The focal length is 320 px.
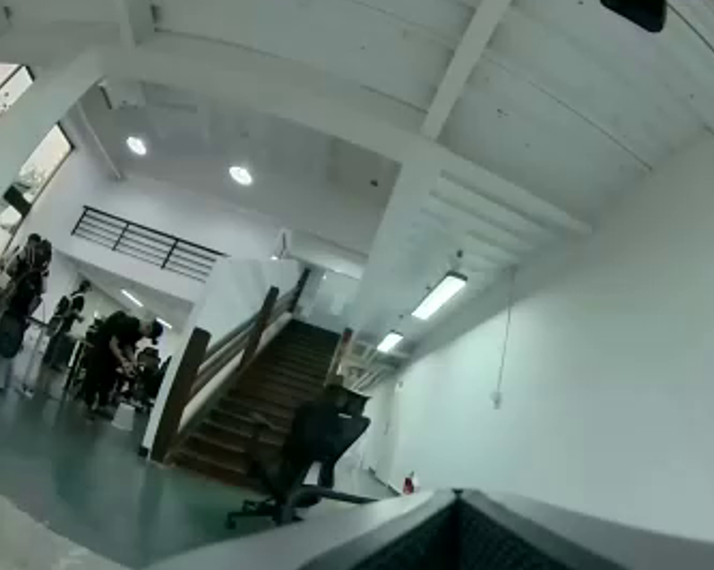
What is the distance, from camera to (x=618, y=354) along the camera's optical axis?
1.199 m

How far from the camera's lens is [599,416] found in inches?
46.26

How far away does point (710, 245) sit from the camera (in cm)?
84.6

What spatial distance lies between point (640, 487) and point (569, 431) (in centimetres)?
54.0

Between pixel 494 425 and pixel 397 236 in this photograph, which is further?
pixel 397 236

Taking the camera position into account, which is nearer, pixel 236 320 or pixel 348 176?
pixel 236 320

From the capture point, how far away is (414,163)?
6.131 feet

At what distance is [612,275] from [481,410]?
1.558 metres

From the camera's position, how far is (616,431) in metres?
1.040

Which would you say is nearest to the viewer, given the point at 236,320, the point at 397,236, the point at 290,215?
the point at 397,236

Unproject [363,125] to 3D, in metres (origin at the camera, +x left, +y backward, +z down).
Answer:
(-0.003, -1.762, -0.875)

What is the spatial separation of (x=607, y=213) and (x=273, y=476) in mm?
2607

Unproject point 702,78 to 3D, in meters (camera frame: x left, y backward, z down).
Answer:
(-1.440, -0.830, -1.065)

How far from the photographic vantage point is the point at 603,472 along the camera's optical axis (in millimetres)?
1015

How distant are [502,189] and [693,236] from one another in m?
1.092

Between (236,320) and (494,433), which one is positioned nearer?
(494,433)

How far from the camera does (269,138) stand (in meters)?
5.512

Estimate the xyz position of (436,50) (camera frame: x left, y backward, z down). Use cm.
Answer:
(-31.4, -143.6, -117.6)

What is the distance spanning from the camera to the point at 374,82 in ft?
5.691

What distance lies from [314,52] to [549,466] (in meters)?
2.650

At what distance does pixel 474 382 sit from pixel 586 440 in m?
1.519

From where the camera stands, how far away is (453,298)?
367.5 centimetres

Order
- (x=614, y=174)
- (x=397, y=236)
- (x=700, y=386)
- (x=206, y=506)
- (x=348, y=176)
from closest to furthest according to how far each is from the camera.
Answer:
1. (x=700, y=386)
2. (x=614, y=174)
3. (x=206, y=506)
4. (x=397, y=236)
5. (x=348, y=176)
